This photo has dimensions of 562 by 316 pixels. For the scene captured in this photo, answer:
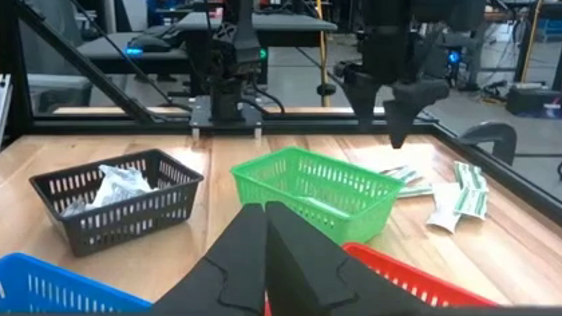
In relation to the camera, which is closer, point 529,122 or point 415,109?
point 415,109

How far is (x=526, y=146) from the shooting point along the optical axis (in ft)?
10.55

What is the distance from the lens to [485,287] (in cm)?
40.7

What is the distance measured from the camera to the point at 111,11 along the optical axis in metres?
3.18

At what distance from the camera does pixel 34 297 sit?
0.993 ft

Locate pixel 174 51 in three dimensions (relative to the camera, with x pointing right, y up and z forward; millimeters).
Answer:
(-318, 317, 1258)

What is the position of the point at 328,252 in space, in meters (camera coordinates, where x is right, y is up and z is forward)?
(0.008, -0.017, 0.078)

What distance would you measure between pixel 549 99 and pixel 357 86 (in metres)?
3.71

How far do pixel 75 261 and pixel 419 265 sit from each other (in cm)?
32.6

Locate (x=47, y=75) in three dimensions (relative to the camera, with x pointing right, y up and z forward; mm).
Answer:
(-772, 272, 1344)

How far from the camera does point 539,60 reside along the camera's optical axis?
414.7 centimetres

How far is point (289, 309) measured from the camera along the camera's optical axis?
81mm

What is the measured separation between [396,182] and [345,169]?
0.202 feet

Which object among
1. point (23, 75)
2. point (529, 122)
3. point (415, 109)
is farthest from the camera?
point (529, 122)

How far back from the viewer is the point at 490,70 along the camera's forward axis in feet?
13.20

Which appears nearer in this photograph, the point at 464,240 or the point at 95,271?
the point at 95,271

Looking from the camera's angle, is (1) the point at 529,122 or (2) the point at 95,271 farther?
(1) the point at 529,122

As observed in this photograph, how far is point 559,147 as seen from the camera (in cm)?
321.5

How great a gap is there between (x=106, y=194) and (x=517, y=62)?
4.24m

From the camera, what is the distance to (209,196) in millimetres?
541

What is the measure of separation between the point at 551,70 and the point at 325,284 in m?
4.69

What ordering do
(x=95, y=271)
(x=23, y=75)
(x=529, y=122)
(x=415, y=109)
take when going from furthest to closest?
(x=529, y=122), (x=23, y=75), (x=415, y=109), (x=95, y=271)

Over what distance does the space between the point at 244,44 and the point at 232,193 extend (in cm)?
27.1
